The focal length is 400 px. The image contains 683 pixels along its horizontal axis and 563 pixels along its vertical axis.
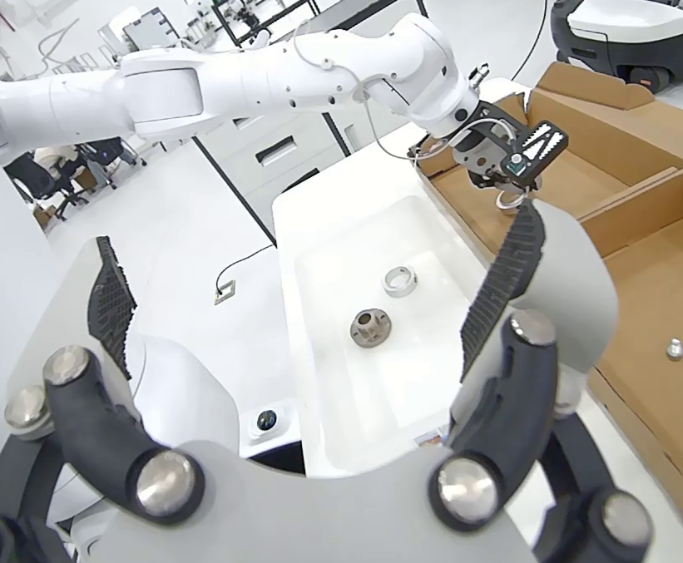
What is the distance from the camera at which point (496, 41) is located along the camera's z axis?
2561 millimetres

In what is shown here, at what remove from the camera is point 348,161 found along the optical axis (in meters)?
0.898

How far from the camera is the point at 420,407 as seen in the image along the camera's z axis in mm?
455

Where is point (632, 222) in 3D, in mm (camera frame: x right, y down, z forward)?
(319, -62, 438)

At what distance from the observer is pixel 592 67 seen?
1635mm

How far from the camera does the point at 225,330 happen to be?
199.0 centimetres

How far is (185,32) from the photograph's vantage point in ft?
18.176

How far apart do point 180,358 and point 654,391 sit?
526mm

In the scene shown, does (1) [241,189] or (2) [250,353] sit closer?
(1) [241,189]

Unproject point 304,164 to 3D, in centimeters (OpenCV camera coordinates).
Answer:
(-12.8, -35.1, 117.9)

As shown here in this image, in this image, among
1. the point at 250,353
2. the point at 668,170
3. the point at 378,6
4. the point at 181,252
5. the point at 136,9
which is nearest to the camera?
the point at 668,170

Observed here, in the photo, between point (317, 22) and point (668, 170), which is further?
point (317, 22)

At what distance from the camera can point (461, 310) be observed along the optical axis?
506 mm

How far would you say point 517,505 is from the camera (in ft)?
1.184

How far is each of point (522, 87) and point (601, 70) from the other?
123.3 cm

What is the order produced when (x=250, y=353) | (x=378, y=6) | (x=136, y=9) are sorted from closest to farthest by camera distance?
(x=378, y=6)
(x=250, y=353)
(x=136, y=9)

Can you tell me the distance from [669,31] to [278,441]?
6.181ft

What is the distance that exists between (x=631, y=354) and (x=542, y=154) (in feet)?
0.689

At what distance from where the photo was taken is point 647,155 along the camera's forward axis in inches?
18.18

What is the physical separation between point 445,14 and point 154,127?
155.24 inches

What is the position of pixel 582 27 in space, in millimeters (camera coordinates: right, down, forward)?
(1019, -1054, 1534)

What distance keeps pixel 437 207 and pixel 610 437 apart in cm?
38.8

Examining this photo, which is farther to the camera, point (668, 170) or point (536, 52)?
point (536, 52)
